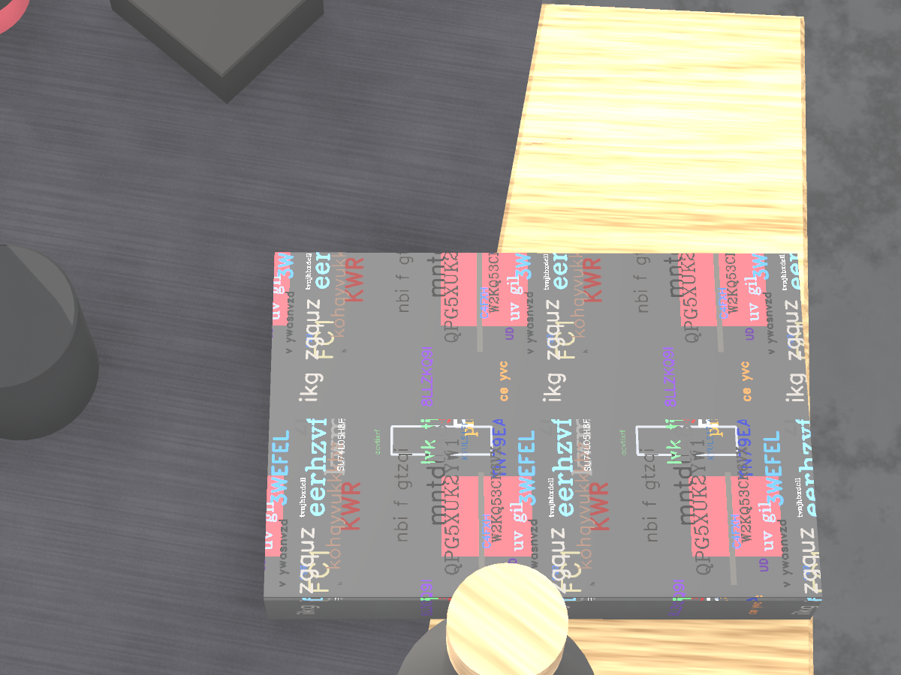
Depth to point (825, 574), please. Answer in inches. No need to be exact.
60 inches
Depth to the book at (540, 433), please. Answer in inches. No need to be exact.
30 inches
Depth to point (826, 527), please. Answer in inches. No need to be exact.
61 inches
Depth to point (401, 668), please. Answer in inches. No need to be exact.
24 inches
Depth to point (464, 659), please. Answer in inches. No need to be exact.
21 inches
